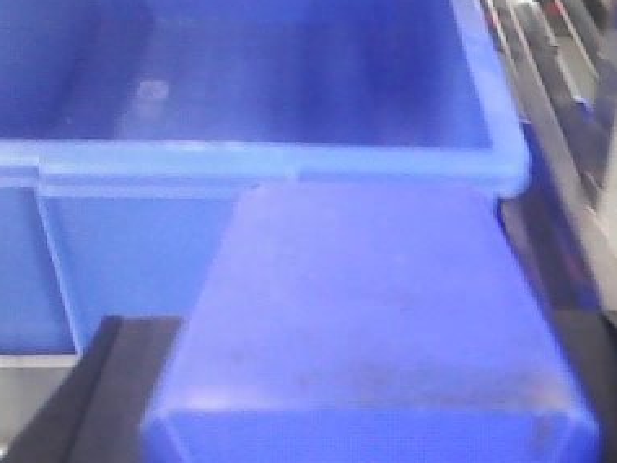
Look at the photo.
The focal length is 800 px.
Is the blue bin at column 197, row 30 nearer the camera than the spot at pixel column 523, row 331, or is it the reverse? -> spot at pixel column 523, row 331
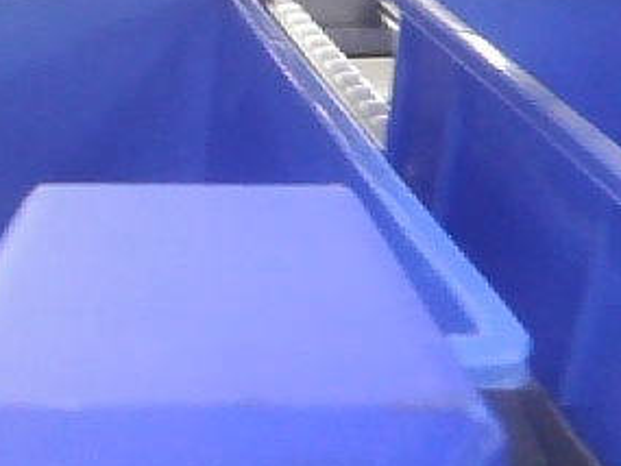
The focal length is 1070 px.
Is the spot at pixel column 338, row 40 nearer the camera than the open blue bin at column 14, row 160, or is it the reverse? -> open blue bin at column 14, row 160
